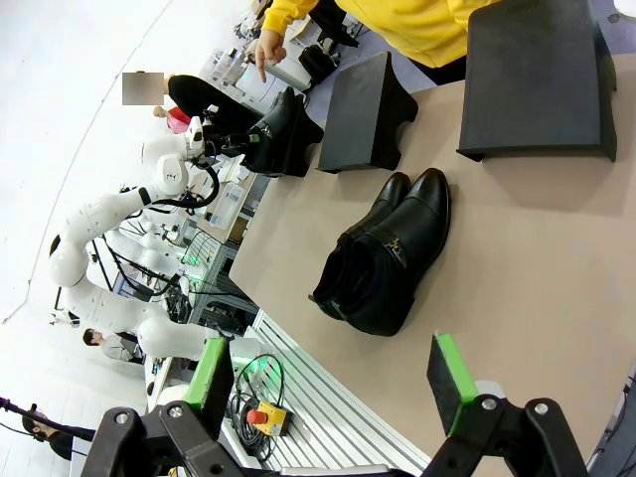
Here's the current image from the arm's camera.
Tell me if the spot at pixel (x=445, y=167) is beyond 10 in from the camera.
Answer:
Yes
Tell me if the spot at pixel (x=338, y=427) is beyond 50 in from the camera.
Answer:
No
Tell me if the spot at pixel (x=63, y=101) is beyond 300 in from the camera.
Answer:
No
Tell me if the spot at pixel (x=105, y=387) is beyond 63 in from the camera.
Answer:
Yes
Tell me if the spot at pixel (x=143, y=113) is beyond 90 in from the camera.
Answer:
Yes
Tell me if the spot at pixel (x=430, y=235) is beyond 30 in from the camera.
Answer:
No
